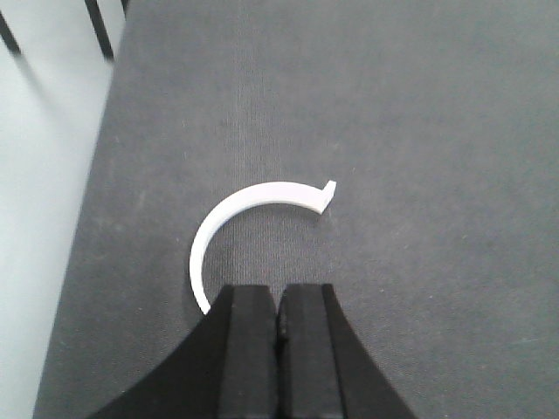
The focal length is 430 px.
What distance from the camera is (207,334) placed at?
8.9 centimetres

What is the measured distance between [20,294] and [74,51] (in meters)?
0.894

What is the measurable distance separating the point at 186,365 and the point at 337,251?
0.342m

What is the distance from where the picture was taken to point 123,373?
355mm

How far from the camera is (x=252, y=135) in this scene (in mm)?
478

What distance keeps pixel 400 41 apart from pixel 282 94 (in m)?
0.201

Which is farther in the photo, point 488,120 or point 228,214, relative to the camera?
point 488,120

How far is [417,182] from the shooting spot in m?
0.463

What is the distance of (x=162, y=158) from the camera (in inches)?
18.09

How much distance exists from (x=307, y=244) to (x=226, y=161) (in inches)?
4.96

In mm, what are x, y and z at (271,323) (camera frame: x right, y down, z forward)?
(0, 28, 91)

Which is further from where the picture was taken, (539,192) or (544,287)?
(539,192)

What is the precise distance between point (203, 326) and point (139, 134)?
16.26 inches

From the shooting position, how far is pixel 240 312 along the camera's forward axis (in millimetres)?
95

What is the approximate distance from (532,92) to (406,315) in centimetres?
36.8

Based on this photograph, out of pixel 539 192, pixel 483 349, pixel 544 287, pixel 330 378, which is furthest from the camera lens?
pixel 539 192

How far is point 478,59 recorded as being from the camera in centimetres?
58.7

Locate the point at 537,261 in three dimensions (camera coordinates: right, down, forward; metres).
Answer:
(0.259, 0.068, 0.421)

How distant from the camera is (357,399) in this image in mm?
72

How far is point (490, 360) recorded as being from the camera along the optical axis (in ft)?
1.193

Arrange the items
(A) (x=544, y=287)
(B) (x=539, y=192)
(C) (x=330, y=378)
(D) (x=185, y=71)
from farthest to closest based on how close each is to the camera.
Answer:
(D) (x=185, y=71) → (B) (x=539, y=192) → (A) (x=544, y=287) → (C) (x=330, y=378)

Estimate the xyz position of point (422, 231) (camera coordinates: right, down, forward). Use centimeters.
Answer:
(15.1, 4.1, 43.0)

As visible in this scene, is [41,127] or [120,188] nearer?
[120,188]
